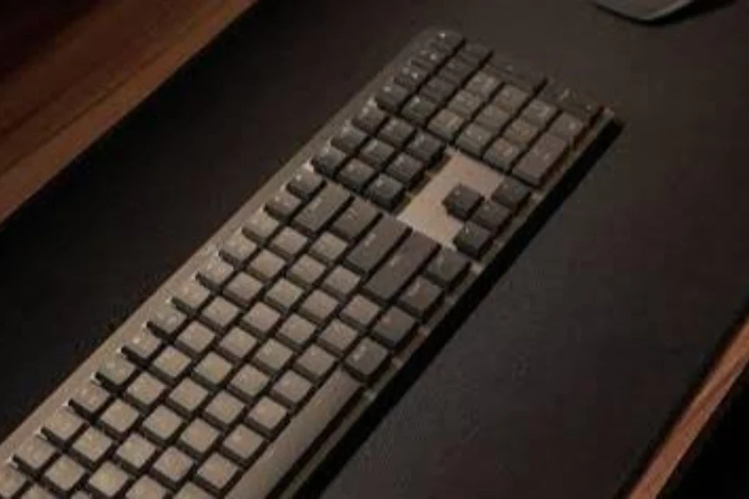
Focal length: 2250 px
The object referred to as the black keycap at column 400, row 267 is roughly 0.05 meters long.
